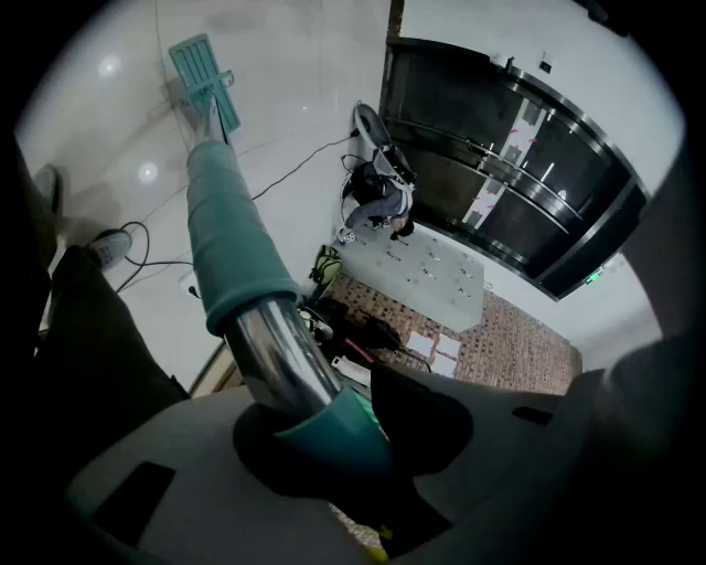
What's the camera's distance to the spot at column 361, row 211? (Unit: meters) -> It's 1.304 meters away.
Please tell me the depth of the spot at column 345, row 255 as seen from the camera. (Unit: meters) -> 1.606 meters, roughly.
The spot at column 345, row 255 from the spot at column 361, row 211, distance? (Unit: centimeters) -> About 46.3 centimeters, straight-line.
